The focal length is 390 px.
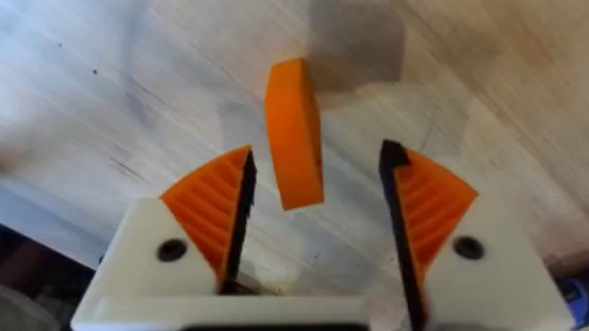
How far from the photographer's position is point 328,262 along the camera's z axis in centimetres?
31.2

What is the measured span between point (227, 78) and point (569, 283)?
0.979 ft

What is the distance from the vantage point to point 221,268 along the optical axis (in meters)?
0.137

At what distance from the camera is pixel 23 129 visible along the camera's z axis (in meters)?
0.258

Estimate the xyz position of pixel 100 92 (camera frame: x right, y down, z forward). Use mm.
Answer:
(-118, -45, 242)

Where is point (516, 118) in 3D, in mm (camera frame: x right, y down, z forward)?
(141, -30, 242)

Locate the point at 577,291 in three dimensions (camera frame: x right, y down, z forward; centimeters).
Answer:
(21.6, 9.6, 29.0)

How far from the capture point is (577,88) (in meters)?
0.230

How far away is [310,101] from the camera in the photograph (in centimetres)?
21.1

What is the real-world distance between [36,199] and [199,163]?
125 millimetres

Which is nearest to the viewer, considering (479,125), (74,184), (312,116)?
(312,116)

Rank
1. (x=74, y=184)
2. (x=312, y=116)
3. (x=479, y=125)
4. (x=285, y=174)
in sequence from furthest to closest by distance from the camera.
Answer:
1. (x=74, y=184)
2. (x=479, y=125)
3. (x=312, y=116)
4. (x=285, y=174)

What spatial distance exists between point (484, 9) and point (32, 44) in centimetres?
25.6

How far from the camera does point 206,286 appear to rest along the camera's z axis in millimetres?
130

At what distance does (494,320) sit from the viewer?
0.352ft

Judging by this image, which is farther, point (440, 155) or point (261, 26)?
point (440, 155)

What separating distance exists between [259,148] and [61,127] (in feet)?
0.418

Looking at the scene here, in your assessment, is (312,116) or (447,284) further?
(312,116)

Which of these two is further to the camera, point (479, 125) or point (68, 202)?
point (68, 202)

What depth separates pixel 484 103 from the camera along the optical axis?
23.8 centimetres

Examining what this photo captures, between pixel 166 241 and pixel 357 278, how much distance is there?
8.23 inches

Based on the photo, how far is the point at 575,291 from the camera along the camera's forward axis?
29.1 cm

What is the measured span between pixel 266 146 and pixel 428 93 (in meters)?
0.108
